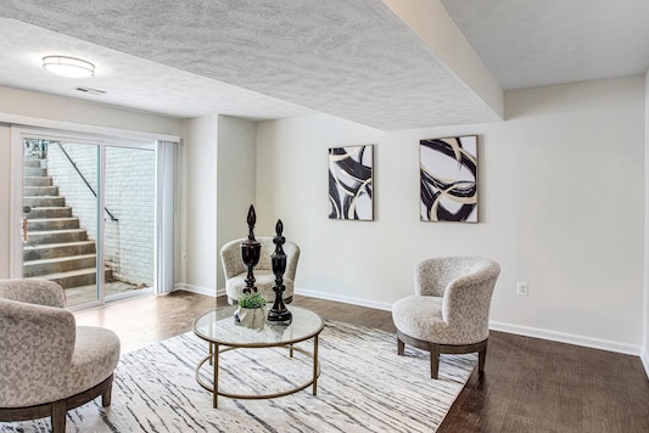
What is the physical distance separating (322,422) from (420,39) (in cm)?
207

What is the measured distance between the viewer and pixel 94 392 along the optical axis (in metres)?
2.11

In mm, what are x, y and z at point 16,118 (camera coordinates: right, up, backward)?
(-2888, 919, -3713)

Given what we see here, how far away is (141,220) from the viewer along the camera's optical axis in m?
5.17

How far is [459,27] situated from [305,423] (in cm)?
250

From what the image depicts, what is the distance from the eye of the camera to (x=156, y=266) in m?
5.21

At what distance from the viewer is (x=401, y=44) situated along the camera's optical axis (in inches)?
77.7

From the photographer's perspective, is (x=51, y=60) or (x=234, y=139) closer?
(x=51, y=60)

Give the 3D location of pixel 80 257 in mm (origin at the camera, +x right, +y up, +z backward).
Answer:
(-2791, -467, -4539)

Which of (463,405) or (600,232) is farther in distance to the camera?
(600,232)

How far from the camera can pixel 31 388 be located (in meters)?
1.87

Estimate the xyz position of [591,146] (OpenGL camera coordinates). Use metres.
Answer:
(2.25, 0.59, -3.60)

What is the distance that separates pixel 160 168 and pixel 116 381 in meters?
3.09

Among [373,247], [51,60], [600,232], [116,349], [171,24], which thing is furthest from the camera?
[373,247]

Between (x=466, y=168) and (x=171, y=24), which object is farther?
(x=466, y=168)

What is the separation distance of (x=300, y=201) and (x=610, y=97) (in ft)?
10.8

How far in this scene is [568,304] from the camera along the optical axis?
12.2 ft

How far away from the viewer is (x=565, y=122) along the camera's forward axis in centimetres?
370

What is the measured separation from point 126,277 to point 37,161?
169 centimetres

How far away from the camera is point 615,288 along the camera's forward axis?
354 centimetres

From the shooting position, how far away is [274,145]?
5.48m

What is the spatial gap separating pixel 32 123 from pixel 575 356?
528 centimetres

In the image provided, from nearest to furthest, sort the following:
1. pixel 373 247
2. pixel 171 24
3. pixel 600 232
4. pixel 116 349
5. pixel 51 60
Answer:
pixel 171 24 < pixel 116 349 < pixel 51 60 < pixel 600 232 < pixel 373 247
